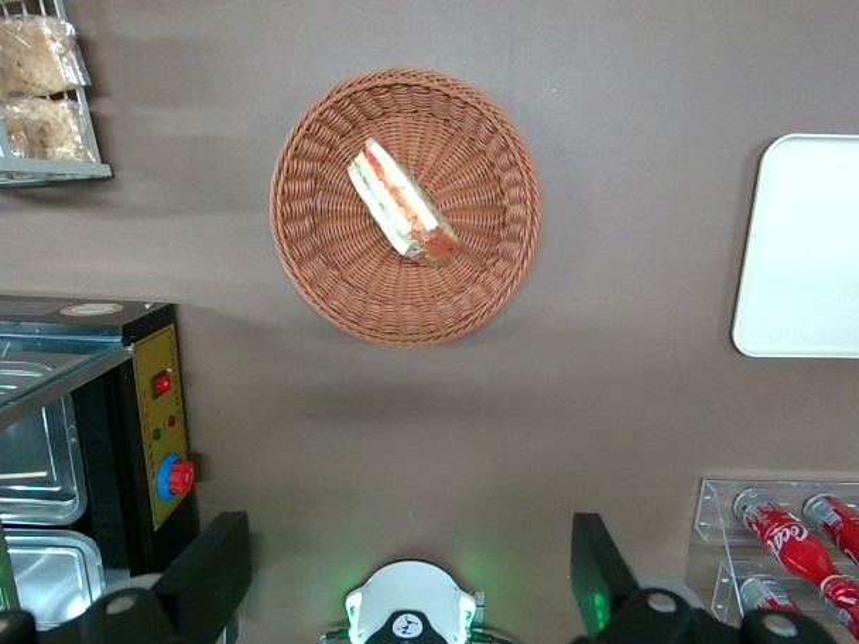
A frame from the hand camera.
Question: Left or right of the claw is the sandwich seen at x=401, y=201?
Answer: left

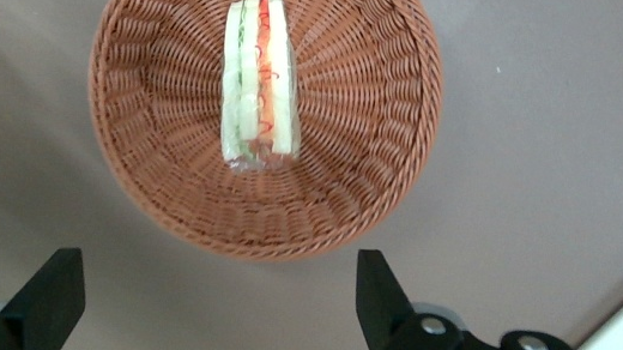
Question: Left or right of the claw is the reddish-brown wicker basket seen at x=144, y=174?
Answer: left

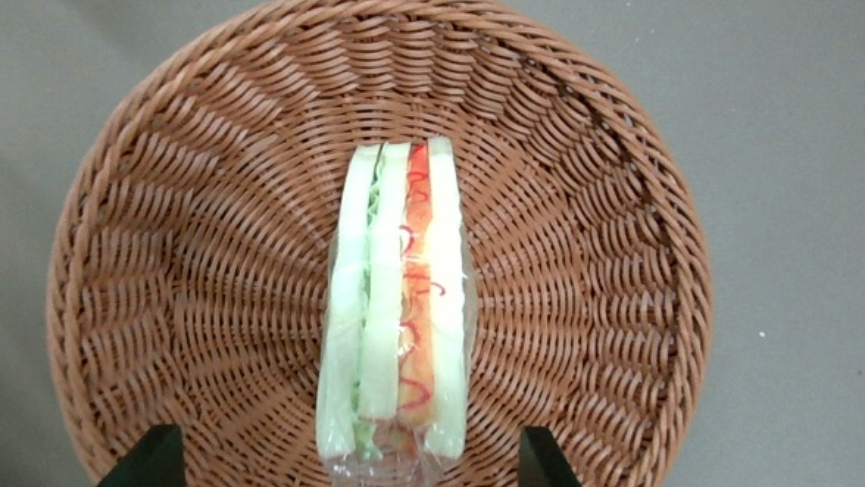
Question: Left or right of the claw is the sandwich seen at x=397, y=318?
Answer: right

